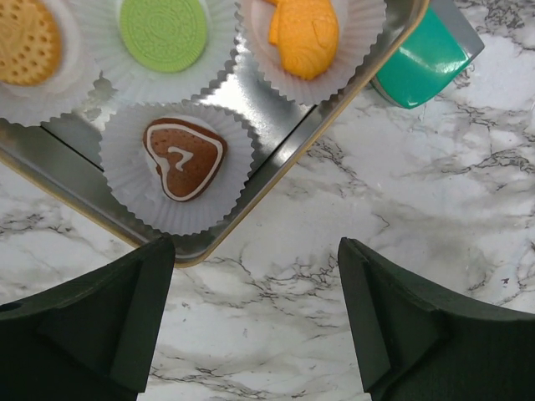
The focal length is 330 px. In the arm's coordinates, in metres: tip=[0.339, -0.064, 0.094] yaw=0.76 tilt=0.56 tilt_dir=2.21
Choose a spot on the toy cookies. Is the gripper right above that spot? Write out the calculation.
Toy cookies: at (184, 157)
Going straight down, the gripper lands at: (251, 197)
Error right in the image ≈ -0.040 m
Error up in the image ≈ 0.031 m
Image right, in the arm's axes = (cos(yaw), sin(yaw)) = (cos(0.76), sin(0.76)) = (0.725, 0.689)
Image up, in the arm's axes = (-sin(yaw), cos(yaw)) = (-0.689, 0.725)
Move = error right × image right + error up × image up = -0.040 × (0.725, 0.689) + 0.031 × (-0.689, 0.725) = (-0.050, -0.005) m
New position = tip + move = (0.339, -0.064) + (-0.050, -0.005) = (0.289, -0.069) m
Length of the move = √((-0.050)² + (-0.005)²) = 0.050 m
Lined up (within 0.02 m)? 0.050 ≥ 0.02, so no
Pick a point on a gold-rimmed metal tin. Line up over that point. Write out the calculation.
Gold-rimmed metal tin: at (251, 109)
Going straight down, the gripper lands at: (251, 197)
Error right in the image ≈ 0.001 m
Error up in the image ≈ 0.057 m
Image right, in the arm's axes = (cos(yaw), sin(yaw)) = (cos(0.76), sin(0.76)) = (0.725, 0.689)
Image up, in the arm's axes = (-sin(yaw), cos(yaw)) = (-0.689, 0.725)
Move = error right × image right + error up × image up = 0.001 × (0.725, 0.689) + 0.057 × (-0.689, 0.725) = (-0.039, 0.042) m
New position = tip + move = (0.339, -0.064) + (-0.039, 0.042) = (0.300, -0.022) m
Length of the move = √((-0.039)² + 0.042²) = 0.057 m
Already lined up (within 0.02 m)? 0.057 ≥ 0.02, so no
